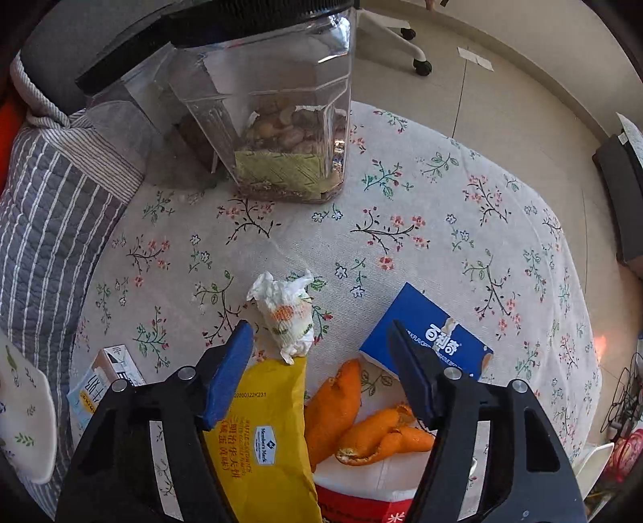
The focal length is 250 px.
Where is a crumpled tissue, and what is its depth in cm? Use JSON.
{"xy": [287, 314], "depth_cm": 14.7}
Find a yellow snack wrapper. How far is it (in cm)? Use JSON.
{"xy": [261, 435], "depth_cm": 10.8}
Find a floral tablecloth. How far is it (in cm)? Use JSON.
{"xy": [442, 209], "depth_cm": 18.6}
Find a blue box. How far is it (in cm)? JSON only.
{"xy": [430, 338], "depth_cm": 14.6}
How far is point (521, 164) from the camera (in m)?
0.501
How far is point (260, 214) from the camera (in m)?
0.191
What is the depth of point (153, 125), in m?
0.134
